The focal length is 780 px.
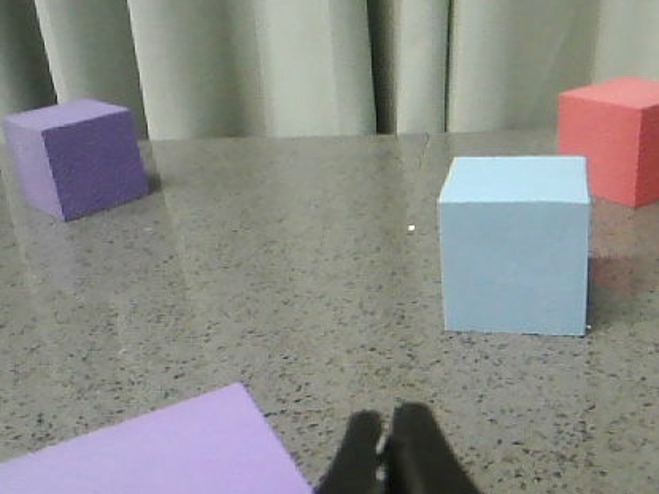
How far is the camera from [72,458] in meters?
0.19

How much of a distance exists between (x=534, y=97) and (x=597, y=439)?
40.3cm

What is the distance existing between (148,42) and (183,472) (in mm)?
535

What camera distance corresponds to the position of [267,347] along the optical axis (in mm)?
341

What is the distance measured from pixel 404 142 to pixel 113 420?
14.49 inches

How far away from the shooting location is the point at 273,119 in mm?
676

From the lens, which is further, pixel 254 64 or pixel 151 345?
pixel 254 64

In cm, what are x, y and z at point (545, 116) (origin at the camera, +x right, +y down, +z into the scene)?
(17.3, -10.5, 61.8)

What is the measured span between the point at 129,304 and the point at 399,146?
0.28m

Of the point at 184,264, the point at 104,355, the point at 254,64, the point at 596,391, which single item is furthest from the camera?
the point at 254,64

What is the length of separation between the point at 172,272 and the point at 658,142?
0.28 metres

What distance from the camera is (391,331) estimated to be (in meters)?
0.34

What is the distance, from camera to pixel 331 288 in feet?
1.27

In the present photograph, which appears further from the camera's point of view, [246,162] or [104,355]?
[246,162]

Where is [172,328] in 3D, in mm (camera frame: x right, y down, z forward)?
(-72, 37, 364)

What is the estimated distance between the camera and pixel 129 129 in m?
0.52

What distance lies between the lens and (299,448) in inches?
10.82

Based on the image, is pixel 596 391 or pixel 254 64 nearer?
pixel 596 391

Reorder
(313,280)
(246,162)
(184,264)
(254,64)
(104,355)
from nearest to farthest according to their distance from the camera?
(104,355)
(313,280)
(184,264)
(246,162)
(254,64)

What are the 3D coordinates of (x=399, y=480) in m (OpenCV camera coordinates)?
(0.008, 0.028, 0.092)

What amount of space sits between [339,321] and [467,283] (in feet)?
0.21

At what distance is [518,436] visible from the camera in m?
0.27

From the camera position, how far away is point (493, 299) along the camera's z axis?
1.073 ft
